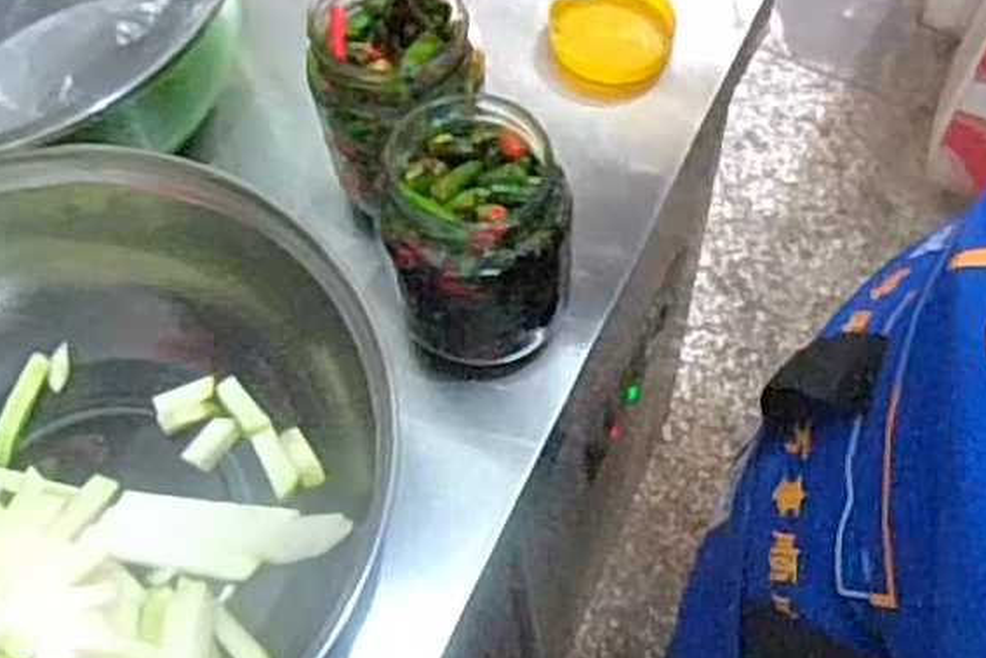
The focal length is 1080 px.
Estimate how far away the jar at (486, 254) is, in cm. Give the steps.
Opposite edges: (474, 96), (474, 378)
Physical span: about 12.4 cm
Span in pixels = 378 - 96 = 282 px
Distance from the camera = focal length * physical span / span in pixels = 1080 * 12.4 / 282 = 47.5 cm
